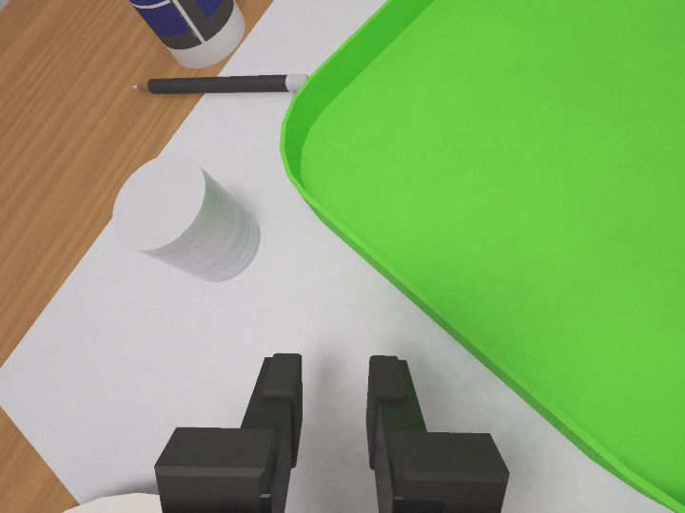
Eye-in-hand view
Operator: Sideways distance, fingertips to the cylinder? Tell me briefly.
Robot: 57 mm left, approximately.
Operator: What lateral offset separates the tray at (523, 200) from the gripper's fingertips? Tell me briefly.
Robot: 79 mm right or so.
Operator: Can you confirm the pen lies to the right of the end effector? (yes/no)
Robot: No.
